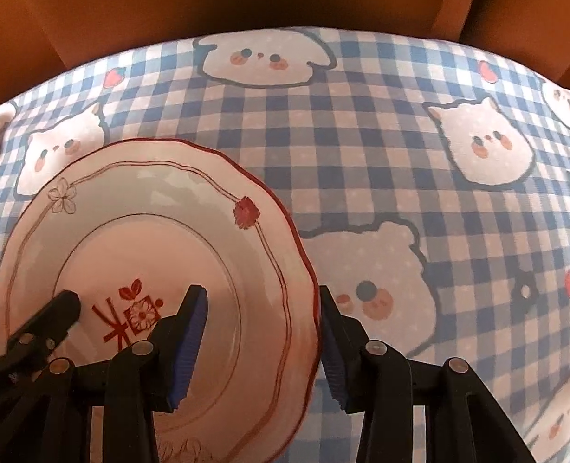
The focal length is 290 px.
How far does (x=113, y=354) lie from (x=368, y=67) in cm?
25.2

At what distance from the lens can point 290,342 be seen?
9.7 centimetres

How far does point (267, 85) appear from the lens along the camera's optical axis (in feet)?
0.592

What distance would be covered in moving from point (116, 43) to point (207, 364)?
0.278 m

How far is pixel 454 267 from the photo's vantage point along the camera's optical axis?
5.41 inches

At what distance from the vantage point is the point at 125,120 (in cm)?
17.3

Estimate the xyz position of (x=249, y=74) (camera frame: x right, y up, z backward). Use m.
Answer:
(-0.024, 0.114, -0.185)

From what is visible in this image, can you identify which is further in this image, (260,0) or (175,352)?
(260,0)

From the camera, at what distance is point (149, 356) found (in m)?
0.068

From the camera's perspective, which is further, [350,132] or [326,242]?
[350,132]

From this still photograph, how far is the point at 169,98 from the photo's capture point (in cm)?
17.9

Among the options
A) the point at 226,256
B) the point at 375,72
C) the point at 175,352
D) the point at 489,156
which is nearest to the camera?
the point at 175,352

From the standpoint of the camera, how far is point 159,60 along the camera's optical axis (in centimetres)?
18.9

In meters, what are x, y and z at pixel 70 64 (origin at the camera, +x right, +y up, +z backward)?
(-0.218, 0.174, -0.196)

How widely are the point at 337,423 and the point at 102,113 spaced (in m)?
0.259

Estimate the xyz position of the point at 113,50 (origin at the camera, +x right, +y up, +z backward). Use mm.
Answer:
(-161, 175, -198)

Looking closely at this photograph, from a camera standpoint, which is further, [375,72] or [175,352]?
[375,72]

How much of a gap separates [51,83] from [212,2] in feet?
0.622

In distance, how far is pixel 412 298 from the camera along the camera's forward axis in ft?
0.435

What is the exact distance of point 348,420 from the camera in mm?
113

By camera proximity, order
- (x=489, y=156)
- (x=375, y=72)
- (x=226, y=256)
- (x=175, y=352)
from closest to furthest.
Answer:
(x=175, y=352), (x=226, y=256), (x=489, y=156), (x=375, y=72)

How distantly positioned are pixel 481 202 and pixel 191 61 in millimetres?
234

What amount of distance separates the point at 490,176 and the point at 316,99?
0.433ft
